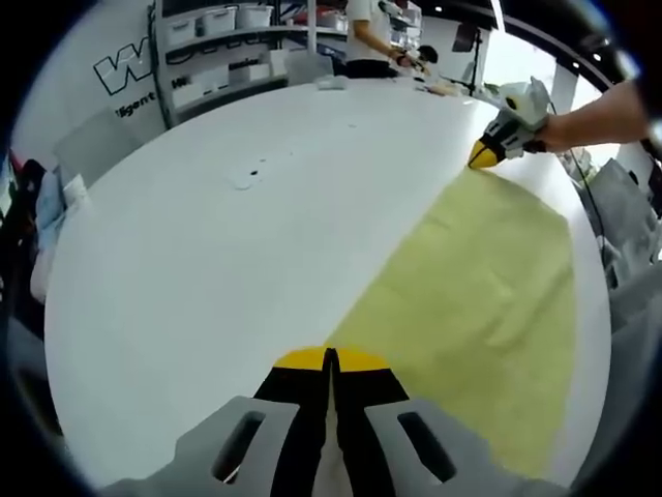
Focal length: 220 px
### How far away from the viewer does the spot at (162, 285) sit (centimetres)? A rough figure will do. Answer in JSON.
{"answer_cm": 16}

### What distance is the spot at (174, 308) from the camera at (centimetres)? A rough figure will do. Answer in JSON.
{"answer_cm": 14}

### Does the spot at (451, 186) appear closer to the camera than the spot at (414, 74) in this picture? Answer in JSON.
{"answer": true}

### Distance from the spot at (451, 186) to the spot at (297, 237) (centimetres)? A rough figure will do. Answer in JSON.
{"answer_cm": 20}

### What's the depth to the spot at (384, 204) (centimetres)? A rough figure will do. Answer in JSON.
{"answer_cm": 22}

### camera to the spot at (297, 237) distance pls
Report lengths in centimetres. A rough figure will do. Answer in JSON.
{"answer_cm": 19}

